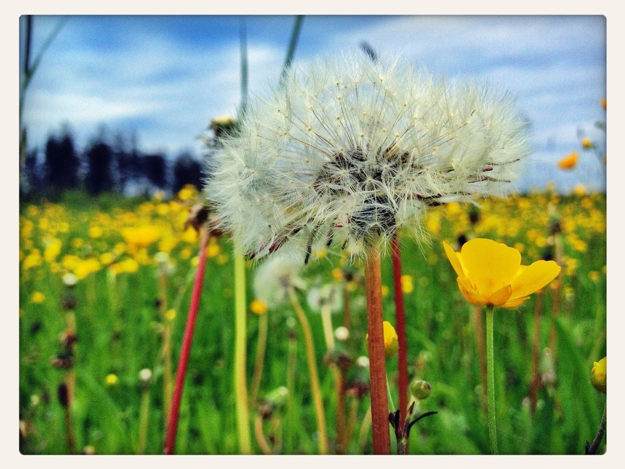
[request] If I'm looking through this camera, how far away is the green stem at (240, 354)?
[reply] 20.0 centimetres
